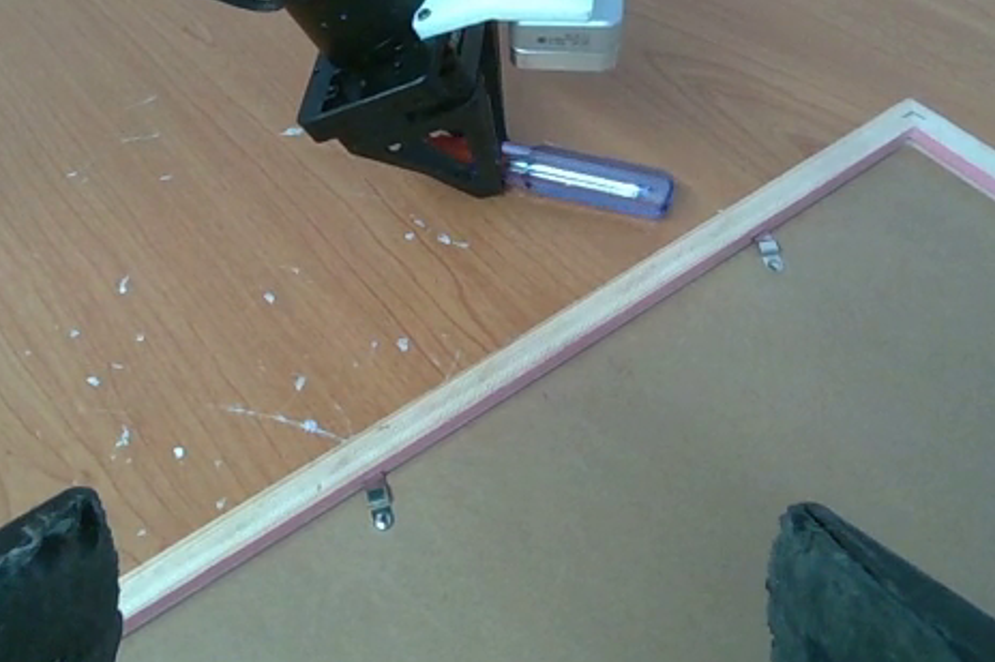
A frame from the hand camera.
Depth of the small metal clip seen at (768, 249) from the viewer?

It's about 14.6 inches away.

Is the gripper more to the left than the small metal clip seen at (768, 249) is? Return a boolean.

true

